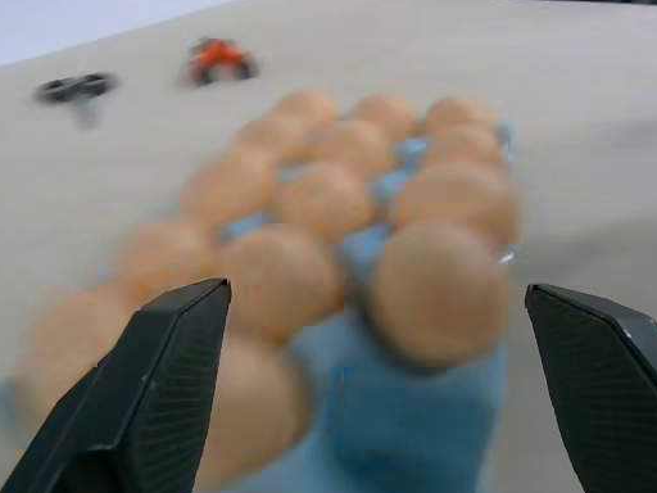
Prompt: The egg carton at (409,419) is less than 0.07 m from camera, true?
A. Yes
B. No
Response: B. No

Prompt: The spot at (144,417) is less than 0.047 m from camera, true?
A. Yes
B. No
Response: B. No

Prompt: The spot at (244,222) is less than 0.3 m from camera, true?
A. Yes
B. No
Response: A. Yes

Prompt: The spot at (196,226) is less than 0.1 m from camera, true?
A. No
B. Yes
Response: A. No

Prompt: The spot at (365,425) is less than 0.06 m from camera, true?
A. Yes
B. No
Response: B. No

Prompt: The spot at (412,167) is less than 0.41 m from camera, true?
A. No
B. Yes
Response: B. Yes

